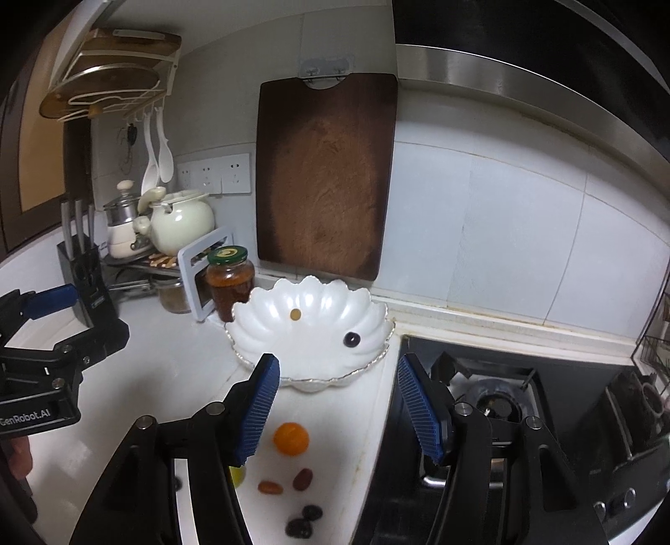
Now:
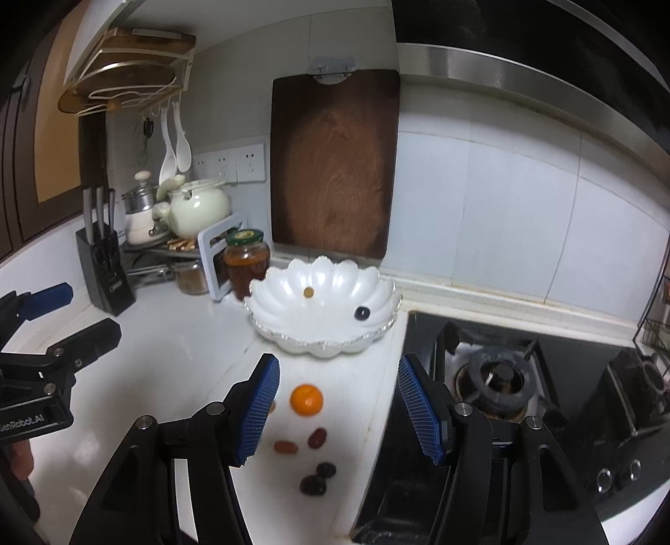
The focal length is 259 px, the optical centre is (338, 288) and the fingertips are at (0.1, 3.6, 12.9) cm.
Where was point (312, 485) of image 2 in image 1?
[297, 528]
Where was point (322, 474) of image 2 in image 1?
[307, 518]
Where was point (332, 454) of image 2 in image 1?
[319, 496]
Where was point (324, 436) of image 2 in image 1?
[310, 477]
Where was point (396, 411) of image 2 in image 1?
[389, 439]
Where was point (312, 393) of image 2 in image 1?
[297, 432]
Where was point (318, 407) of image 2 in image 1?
[304, 446]
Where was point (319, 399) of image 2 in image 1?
[304, 438]
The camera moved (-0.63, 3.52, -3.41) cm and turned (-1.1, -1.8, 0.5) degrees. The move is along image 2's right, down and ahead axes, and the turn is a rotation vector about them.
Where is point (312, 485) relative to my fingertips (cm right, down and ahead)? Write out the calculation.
In image 1: (297, 528)
Lens distortion: too large to triangulate
Depth by eye ≈ 21.6 cm
Right of the camera ≈ -2.8 cm
Down from the camera ≈ 20.9 cm
Offset = (right, down, depth) − fingertips = (-2.8, 20.9, 21.6) − (0.1, 3.6, 12.9) = (-2.9, 17.3, 8.7) cm
Would the fingertips close on that exact spot? no
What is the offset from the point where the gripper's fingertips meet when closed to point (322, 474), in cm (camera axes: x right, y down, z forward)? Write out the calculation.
In image 1: (307, 518)
Lens distortion: too large to triangulate
Depth by eye ≈ 24.0 cm
Right of the camera ≈ -1.9 cm
Down from the camera ≈ 21.4 cm
Offset = (right, down, depth) − fingertips = (-1.9, 21.4, 24.0) − (0.1, 3.6, 12.9) = (-2.0, 17.8, 11.1) cm
Would the fingertips close on that exact spot? no
